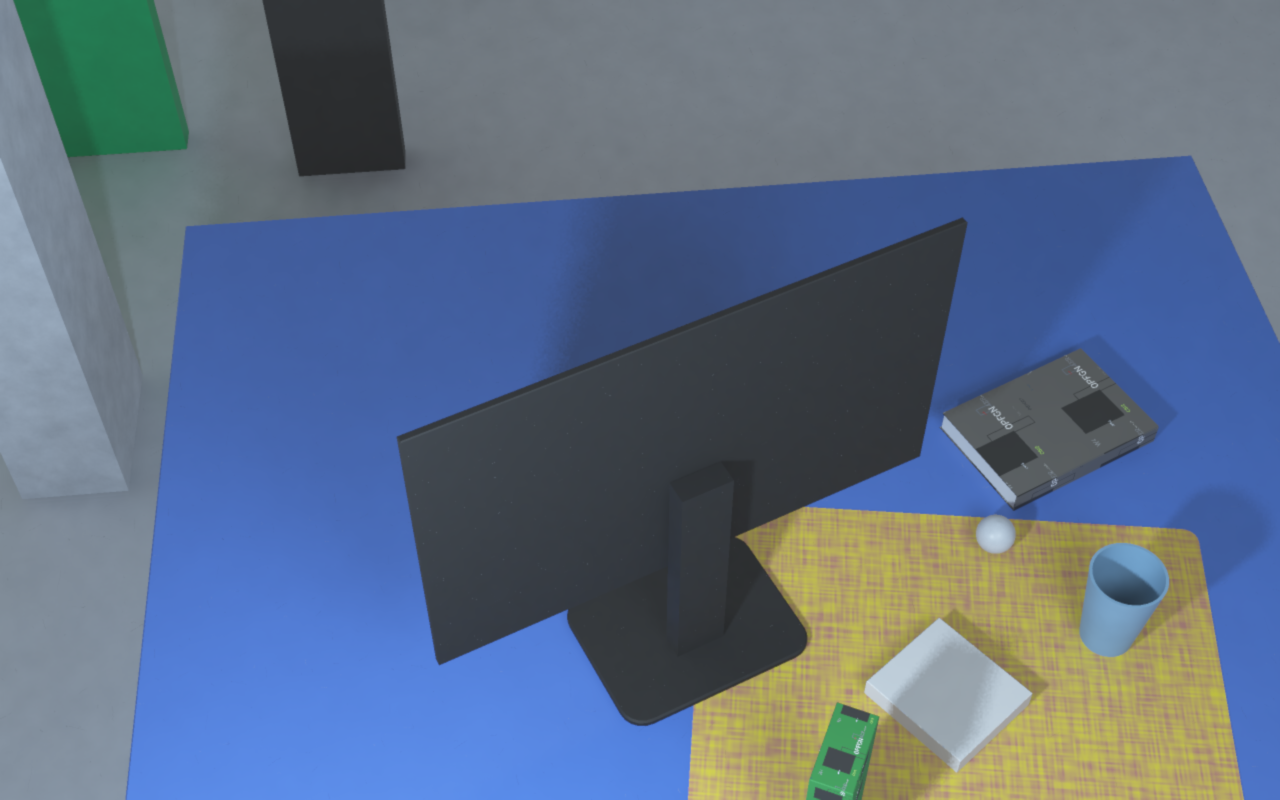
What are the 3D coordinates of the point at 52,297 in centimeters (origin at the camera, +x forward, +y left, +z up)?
(251.3, 88.2, 15.4)

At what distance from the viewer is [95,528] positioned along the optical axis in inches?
111.51

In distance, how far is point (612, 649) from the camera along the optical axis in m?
1.76

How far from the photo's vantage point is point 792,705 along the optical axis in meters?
1.73

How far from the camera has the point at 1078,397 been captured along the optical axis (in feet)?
6.45

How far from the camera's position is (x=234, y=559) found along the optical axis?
1.85 metres

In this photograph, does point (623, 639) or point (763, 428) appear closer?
point (763, 428)

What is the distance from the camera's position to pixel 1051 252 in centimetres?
216.0

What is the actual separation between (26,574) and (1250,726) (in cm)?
195.2

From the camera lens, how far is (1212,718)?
172.0 cm

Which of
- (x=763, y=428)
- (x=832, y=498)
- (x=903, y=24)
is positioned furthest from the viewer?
(x=903, y=24)

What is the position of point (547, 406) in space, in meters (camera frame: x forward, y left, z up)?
(1.397, 0.077, -0.005)

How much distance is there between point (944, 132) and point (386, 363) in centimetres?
180.4

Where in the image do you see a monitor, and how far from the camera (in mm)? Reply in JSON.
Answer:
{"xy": [678, 476], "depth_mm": 1567}

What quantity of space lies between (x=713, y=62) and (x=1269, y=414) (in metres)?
1.91

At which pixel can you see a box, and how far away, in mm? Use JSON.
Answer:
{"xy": [948, 694], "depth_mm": 1710}

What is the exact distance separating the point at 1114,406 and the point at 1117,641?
1.092 ft

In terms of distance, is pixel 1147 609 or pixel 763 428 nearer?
pixel 763 428

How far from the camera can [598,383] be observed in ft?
4.62
